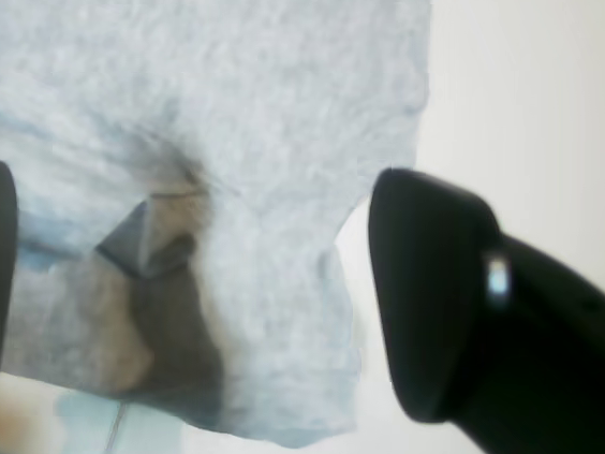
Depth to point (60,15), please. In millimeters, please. Around 175 mm.
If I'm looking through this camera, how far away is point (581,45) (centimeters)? Around 31.0 cm.
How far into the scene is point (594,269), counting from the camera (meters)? Around 0.321 m.
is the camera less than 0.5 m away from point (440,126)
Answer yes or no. Yes.
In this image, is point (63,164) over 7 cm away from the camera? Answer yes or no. Yes.
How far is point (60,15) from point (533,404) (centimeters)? Around 16.7 cm.
